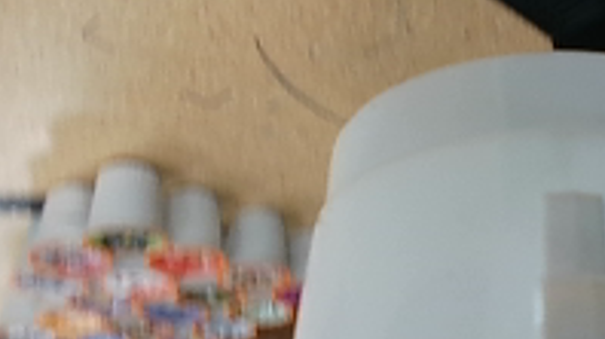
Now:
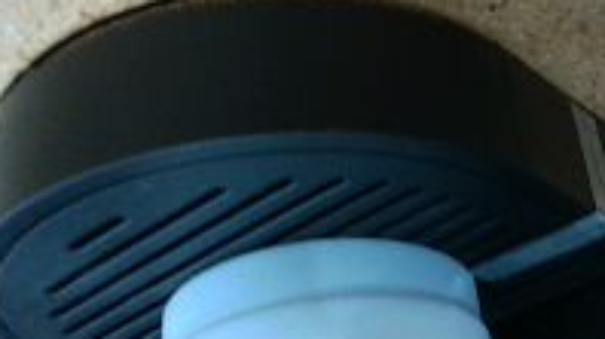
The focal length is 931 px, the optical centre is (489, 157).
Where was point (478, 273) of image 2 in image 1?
out of view
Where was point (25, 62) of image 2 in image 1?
out of view
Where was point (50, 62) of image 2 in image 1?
out of view
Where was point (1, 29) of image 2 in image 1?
out of view
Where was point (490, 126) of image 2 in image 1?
out of view
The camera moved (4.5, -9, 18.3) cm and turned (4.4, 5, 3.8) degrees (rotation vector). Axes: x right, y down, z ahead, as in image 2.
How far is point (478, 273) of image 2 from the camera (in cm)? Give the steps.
In image 1: out of view, so can't triangulate
Depth by eye ≈ 19.6 cm
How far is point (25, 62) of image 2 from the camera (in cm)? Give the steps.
In image 1: out of view, so can't triangulate
Depth by eye ≈ 16.3 cm
